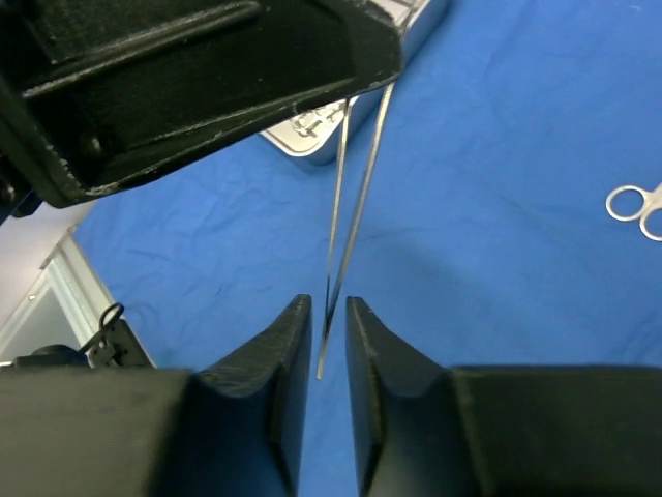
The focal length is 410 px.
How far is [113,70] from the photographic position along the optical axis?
0.09m

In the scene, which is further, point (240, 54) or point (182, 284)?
point (182, 284)

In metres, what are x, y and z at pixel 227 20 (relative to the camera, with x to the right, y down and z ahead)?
(-0.021, -0.048, 0.085)

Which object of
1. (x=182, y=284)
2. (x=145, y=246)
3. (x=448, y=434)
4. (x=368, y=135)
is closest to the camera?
(x=448, y=434)

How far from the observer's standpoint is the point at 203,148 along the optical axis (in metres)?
0.10

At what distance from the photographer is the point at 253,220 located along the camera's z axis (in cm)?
46.1

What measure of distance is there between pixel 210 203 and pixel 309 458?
0.30 meters

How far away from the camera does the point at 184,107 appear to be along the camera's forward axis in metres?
0.09

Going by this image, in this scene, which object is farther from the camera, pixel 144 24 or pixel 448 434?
pixel 144 24

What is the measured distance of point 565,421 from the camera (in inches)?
1.20

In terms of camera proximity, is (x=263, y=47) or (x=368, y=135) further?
(x=368, y=135)

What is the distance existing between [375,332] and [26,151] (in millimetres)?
87

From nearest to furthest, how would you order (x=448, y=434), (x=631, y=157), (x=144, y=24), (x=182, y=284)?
1. (x=448, y=434)
2. (x=144, y=24)
3. (x=631, y=157)
4. (x=182, y=284)

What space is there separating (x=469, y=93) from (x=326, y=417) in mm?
331

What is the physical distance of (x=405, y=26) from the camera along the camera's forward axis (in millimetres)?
422

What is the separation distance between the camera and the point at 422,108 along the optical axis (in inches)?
15.74

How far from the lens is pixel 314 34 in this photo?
91mm

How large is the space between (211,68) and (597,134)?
34.4 centimetres

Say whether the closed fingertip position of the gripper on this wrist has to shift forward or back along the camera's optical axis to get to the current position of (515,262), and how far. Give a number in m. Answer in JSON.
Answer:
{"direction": "forward", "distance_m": 0.184}

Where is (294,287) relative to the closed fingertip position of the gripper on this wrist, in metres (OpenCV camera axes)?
(-0.033, 0.022, 0.270)

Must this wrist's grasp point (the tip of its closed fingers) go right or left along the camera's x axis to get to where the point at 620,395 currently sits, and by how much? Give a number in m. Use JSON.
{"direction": "right", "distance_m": 0.026}

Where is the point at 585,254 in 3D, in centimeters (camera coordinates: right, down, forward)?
(19.9, 0.5, 31.2)

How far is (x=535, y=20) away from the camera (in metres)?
0.37

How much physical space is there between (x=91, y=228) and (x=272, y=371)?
0.61 meters

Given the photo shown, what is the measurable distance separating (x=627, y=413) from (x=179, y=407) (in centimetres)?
3.6

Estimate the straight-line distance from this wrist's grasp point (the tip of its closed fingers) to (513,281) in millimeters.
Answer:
237

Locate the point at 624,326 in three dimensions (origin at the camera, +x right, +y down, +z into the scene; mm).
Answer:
(214, 58, 291)
